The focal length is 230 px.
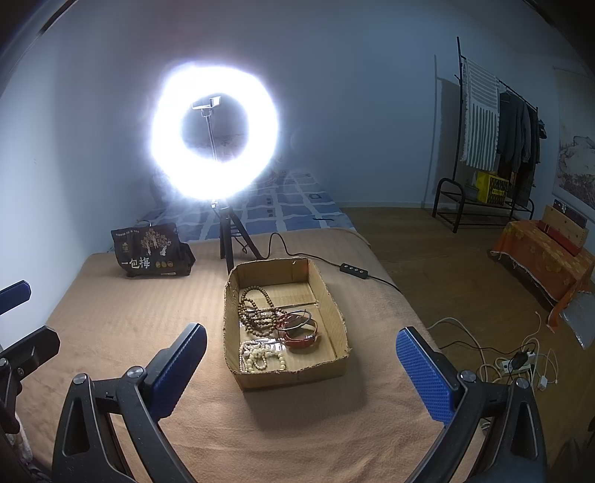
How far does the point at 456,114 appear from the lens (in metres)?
1.487

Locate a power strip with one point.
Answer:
(511, 366)

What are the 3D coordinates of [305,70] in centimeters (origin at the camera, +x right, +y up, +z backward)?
(4.3, 139.0, -126.3)

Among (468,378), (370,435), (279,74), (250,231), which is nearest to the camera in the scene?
(468,378)

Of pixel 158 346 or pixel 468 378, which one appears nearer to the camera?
pixel 468 378

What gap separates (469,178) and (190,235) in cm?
235.9

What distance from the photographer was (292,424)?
0.828ft

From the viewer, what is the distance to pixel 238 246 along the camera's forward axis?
2.200 feet

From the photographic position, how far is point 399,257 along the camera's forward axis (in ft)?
4.058

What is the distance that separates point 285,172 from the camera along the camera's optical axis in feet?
5.150

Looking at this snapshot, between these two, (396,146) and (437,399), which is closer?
(437,399)

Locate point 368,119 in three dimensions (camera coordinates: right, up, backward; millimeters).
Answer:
(548, 1105, -1524)

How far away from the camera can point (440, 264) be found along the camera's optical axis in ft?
3.807

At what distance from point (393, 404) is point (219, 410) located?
0.255m

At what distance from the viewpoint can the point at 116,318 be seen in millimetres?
392

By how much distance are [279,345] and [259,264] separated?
0.603 ft

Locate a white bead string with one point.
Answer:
(260, 357)

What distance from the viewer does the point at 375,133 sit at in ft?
5.229

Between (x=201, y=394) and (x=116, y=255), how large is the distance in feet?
1.591

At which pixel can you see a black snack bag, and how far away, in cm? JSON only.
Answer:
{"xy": [151, 253], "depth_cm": 50.8}

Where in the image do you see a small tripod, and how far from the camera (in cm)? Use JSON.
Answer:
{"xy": [227, 236], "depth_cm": 50.6}

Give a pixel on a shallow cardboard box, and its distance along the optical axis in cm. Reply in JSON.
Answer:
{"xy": [327, 299], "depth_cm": 39.7}
